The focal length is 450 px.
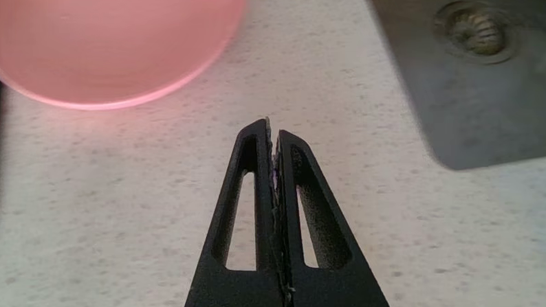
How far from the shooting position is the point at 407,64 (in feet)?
2.047

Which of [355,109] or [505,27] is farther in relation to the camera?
[505,27]

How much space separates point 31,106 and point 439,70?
0.506 meters

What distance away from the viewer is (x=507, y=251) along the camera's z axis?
289 mm

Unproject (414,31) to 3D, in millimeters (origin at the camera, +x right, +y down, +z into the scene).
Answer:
(194, -169, 647)

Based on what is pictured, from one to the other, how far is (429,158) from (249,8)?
18.4cm

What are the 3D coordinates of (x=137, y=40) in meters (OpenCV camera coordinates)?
(-0.107, -0.090, 0.346)

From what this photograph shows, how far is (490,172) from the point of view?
1.036 feet

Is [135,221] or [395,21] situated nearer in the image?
[135,221]

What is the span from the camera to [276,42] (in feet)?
1.179

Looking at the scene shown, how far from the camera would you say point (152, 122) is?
1.050 ft

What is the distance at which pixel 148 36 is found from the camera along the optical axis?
348 millimetres

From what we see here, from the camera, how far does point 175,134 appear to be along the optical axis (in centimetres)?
31.7

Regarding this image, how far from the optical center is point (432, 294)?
27.1 centimetres

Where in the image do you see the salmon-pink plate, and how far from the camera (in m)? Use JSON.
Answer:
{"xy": [108, 6], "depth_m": 0.359}

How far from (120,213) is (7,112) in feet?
0.411

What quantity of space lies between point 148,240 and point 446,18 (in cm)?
55.5

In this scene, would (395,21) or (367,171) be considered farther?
(395,21)
